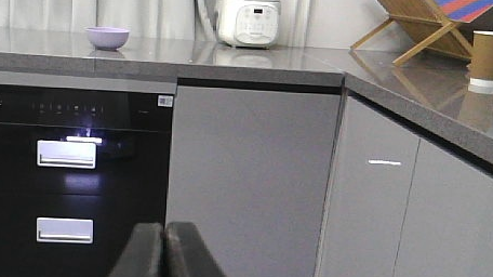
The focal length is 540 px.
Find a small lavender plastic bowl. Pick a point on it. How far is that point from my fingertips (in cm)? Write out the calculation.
Where the fingertips would meet: pixel (167, 263), depth ≈ 12.0 cm
Small lavender plastic bowl: pixel (105, 37), depth ≈ 156.7 cm
Ahead = object depth - fingertip depth = 156.7 - 12.0 = 144.7 cm
Right of the fingertips ≈ -17.8 cm
Down from the fingertips ≈ -29.3 cm
Straight-line distance = √(ahead² + right² + down²) = √(144.7² + (-17.8)² + (-29.3)²) = 148.7 cm
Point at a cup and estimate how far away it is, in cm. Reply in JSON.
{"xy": [492, 44], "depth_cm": 119.2}
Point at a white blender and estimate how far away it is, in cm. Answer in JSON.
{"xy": [249, 3], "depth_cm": 170.3}
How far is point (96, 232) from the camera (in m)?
1.610
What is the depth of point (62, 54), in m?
1.480
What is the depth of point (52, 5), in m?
2.027
